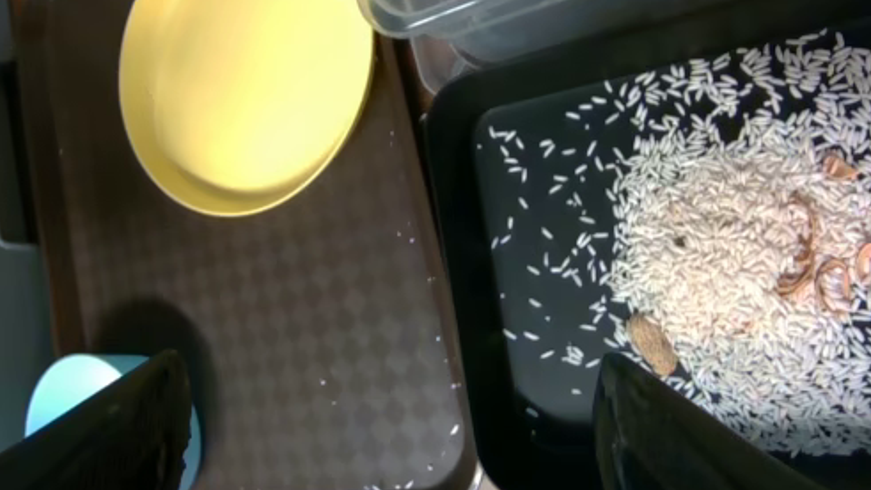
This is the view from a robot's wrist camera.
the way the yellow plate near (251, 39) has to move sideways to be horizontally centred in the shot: right.
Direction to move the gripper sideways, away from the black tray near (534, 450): left.
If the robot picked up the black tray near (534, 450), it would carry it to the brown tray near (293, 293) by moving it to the left in the frame.
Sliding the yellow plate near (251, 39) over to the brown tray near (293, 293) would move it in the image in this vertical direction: down.
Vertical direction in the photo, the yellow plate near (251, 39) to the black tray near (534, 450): down.
